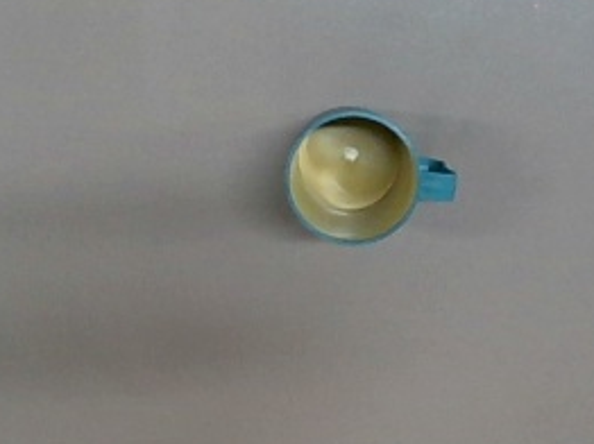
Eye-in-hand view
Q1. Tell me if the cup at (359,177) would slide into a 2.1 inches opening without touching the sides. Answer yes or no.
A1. No.

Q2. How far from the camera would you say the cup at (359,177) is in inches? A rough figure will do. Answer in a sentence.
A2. Its depth is about 24 inches.

